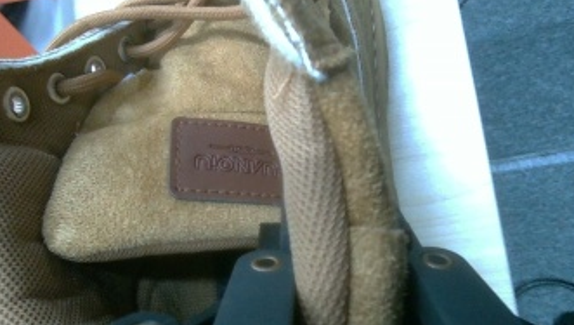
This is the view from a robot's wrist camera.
1. Please verify whether the lens is less than 40 cm from the point at (550, 21).
[a] No
[b] Yes
a
2. How far does the camera sit from the point at (554, 258)?
[a] 71.7 cm
[b] 42.4 cm
a
3. Let me know the depth of the point at (460, 242).
[a] 18.2 cm
[b] 34.1 cm
a
4. Estimate the camera's range to the point at (266, 259).
[a] 3.9 cm
[b] 7.6 cm
[c] 29.8 cm
[d] 15.1 cm
b
5. How far back from the lens is the point at (273, 263)?
[a] 16.2 cm
[b] 34.2 cm
[c] 72.4 cm
[d] 7.6 cm
d
6. From the camera's point of view, is the point at (91, 165) more than 15 cm away?
[a] No
[b] Yes
a
7. From the camera, how far is the point at (63, 4)?
[a] 7.9 cm
[b] 15.6 cm
[c] 30.7 cm
[d] 4.0 cm
c
